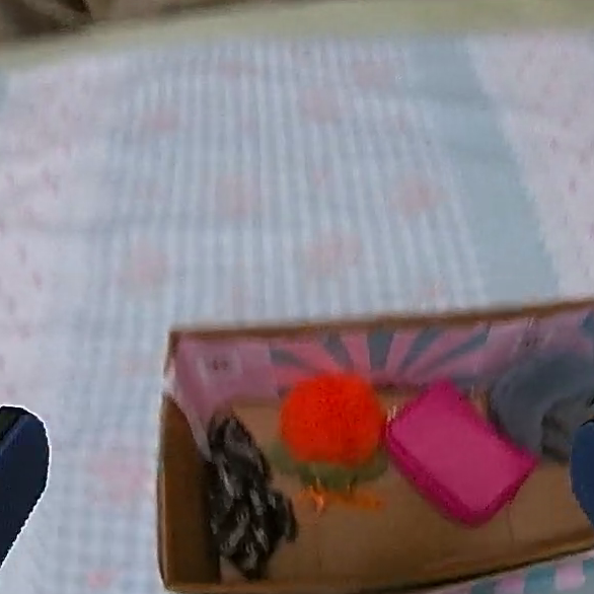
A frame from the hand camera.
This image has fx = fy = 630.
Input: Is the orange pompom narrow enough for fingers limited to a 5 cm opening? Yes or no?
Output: no
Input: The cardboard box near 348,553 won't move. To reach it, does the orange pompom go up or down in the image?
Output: down
